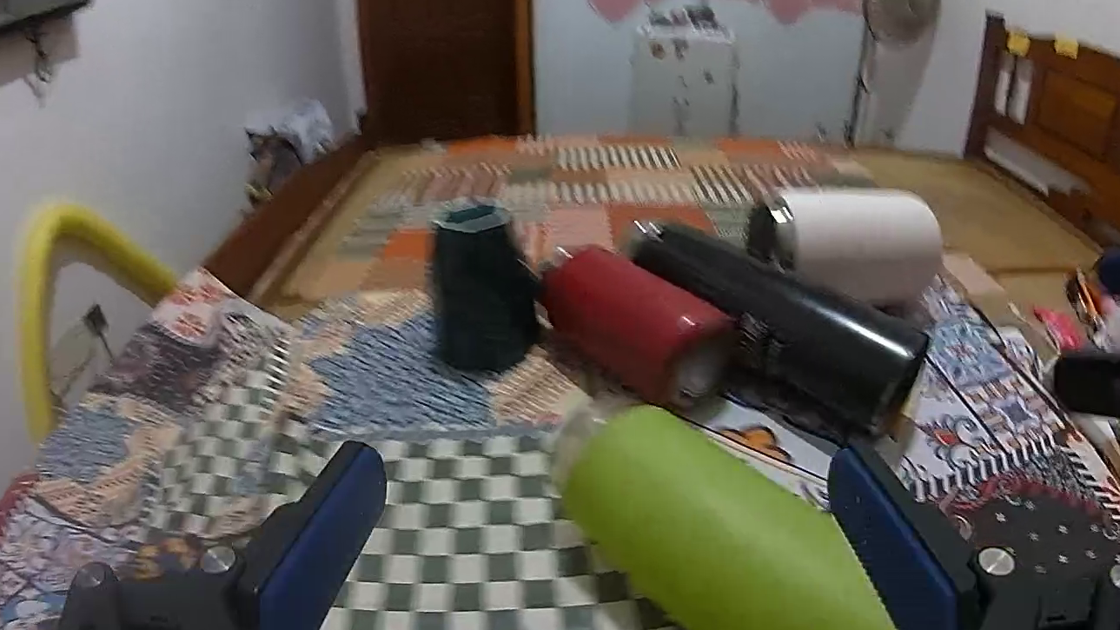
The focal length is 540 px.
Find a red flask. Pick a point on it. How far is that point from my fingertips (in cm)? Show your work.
Where the fingertips would meet: at (606, 433), depth: about 13.1 cm
Red flask: at (667, 343), depth: about 25.4 cm
Forward = object depth - fingertip depth = 25.4 - 13.1 = 12.3 cm
Right of the fingertips: about 2.9 cm
Down from the fingertips: about -1.1 cm
Distance = sqrt(forward^2 + right^2 + down^2) = sqrt(12.3^2 + 2.9^2 + (-1.1)^2) = 12.7 cm
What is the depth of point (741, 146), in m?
1.354
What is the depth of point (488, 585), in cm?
19.1
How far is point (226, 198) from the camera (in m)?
1.422
